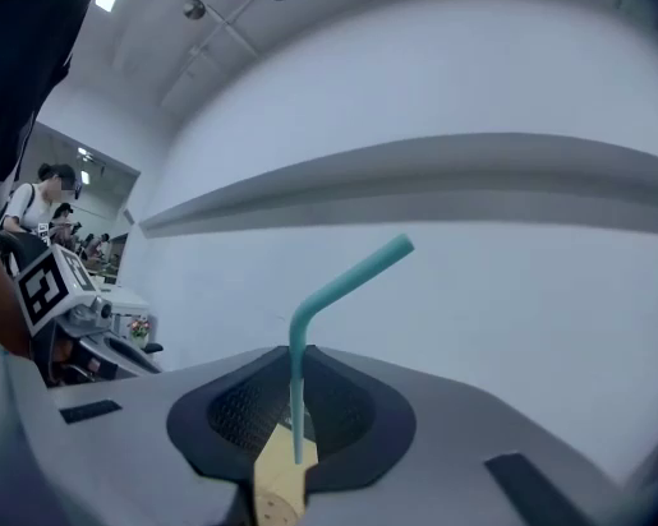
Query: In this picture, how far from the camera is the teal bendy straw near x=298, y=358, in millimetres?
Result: 100 millimetres
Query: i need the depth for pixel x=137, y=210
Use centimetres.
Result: 145.6 centimetres
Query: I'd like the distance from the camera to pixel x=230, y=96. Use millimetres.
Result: 1053 millimetres
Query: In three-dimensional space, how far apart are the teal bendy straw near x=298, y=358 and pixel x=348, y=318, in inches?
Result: 18.6 inches
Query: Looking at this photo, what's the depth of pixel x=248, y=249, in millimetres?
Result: 817 millimetres
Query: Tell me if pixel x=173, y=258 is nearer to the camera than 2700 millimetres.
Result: yes
